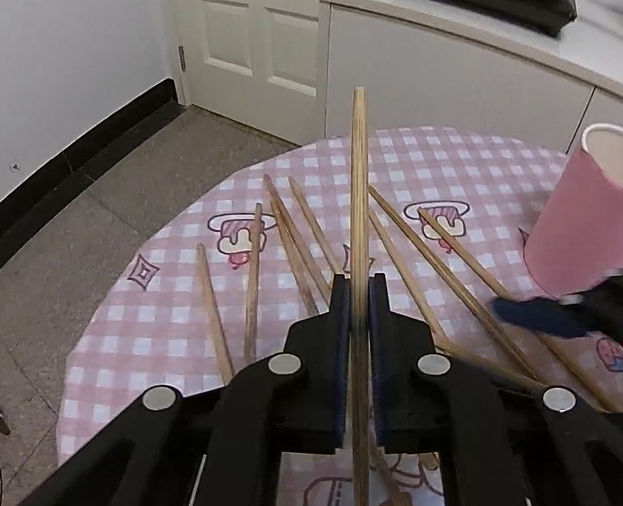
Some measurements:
- how far between the pink checked tablecloth at (148,325) and the pink paper cup at (599,221)
Give it in centimeters. Reply in plain English.
- Between the pink checked tablecloth at (148,325) and the pink paper cup at (599,221), the distance is 28.9 cm.
- More than 27 cm between the camera and the pink paper cup at (599,221)? Answer yes or no.
- no
- I'm trying to tell which is farther from the camera, the white counter at (605,38) or pixel (78,390). Reply in plain English.
- For the white counter at (605,38) versus pixel (78,390), the deeper object is the white counter at (605,38).
- Check: pixel (221,315) nearer than 11 cm to camera? Answer yes or no.
- no
- Who's closer to the camera, pixel (291,368) or pixel (274,293)? Reply in plain English.
- Comparing pixel (291,368) and pixel (274,293), the smaller distance from the camera belongs to pixel (291,368).
